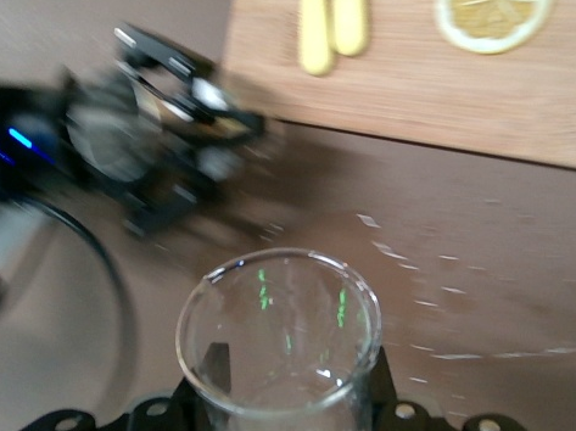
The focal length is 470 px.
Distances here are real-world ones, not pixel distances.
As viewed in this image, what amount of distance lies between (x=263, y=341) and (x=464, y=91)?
0.575 feet

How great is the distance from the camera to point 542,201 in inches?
9.97

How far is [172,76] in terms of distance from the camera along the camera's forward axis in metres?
0.276

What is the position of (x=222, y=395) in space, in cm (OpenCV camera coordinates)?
(-1.8, 4.9, 13.1)

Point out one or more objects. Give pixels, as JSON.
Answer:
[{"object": "clear glass cup", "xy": [280, 350]}]

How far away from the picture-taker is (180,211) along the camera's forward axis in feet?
0.911

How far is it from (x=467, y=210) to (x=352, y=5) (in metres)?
0.144

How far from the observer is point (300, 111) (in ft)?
1.039

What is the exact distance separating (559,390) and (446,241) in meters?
0.103

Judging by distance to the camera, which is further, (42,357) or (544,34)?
(42,357)

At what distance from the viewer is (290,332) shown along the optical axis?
0.193m

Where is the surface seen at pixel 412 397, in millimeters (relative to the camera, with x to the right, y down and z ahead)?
(80, 117, 300)

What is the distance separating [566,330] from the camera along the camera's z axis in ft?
0.821

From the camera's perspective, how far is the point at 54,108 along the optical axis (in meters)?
0.267

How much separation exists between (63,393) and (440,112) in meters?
0.464

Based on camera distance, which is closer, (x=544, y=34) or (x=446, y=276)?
(x=544, y=34)

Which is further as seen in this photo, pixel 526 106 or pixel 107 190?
pixel 107 190

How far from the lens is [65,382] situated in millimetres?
502
